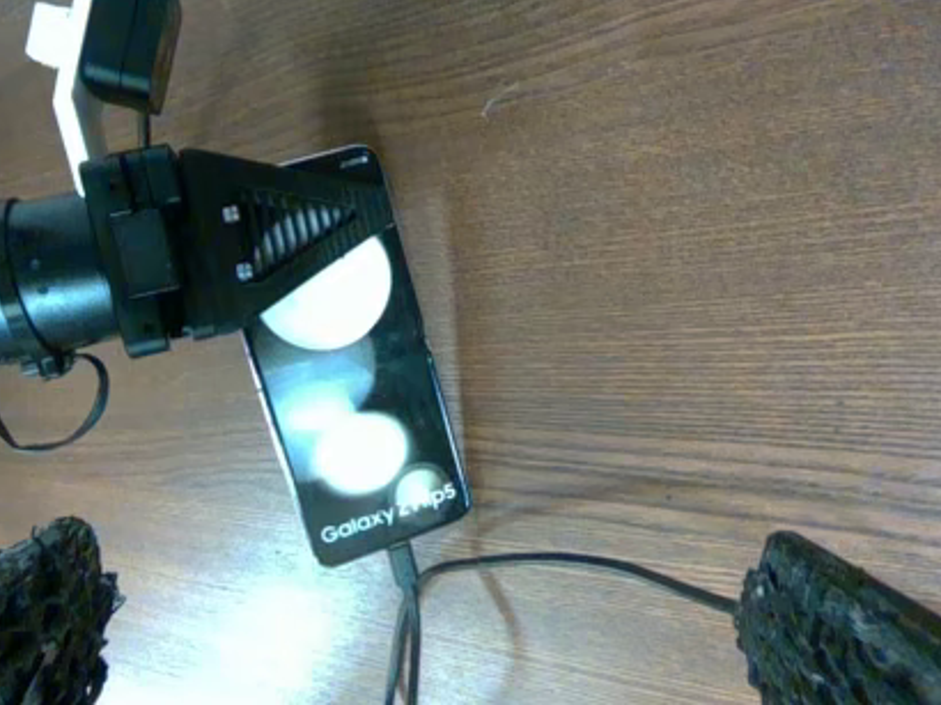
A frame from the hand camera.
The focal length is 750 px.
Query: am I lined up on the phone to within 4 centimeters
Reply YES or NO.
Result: NO
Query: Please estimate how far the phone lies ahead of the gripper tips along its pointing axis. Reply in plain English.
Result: 19.0 centimeters or so.
